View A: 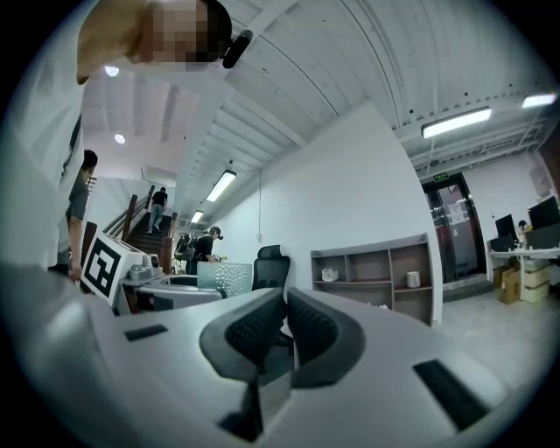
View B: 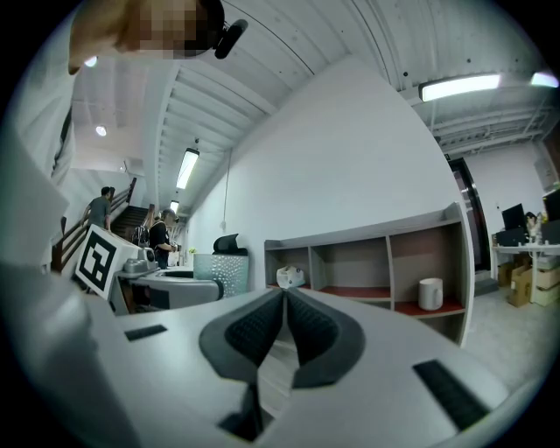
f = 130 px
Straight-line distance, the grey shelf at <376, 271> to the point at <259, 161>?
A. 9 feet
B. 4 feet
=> B
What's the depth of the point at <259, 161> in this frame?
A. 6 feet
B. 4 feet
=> B
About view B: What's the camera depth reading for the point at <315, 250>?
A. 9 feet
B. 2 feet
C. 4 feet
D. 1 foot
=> B
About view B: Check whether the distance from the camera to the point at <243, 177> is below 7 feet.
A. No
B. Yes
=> B
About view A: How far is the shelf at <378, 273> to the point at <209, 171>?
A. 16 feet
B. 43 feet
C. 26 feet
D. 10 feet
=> D
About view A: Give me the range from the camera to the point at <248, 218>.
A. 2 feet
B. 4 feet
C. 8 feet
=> C
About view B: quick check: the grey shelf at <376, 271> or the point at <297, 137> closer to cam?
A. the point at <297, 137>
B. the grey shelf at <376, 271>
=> B
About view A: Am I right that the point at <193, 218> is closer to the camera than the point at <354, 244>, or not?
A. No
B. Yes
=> A
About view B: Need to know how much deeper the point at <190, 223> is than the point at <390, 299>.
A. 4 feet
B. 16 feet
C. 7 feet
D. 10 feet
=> D
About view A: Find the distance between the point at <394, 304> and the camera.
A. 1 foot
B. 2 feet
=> B
